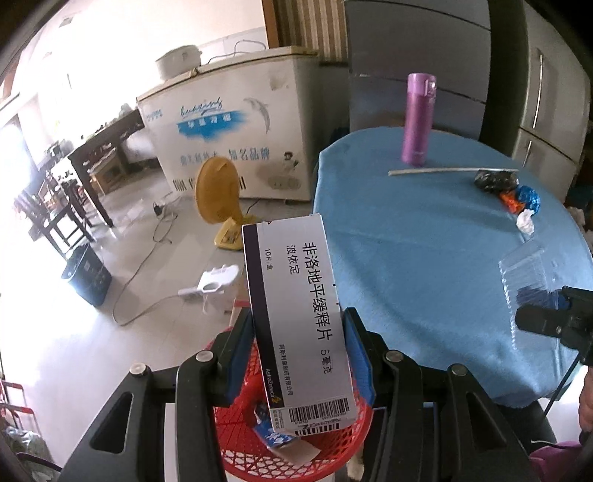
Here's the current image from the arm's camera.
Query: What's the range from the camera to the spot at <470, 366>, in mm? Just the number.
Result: 173
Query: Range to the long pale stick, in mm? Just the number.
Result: 454
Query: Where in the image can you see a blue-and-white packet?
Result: <275, 438>
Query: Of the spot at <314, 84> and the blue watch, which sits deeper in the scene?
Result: not in the image
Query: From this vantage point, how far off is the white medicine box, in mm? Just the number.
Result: 104
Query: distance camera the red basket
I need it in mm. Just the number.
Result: 193
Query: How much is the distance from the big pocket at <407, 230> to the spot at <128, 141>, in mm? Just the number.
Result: no big pocket in view
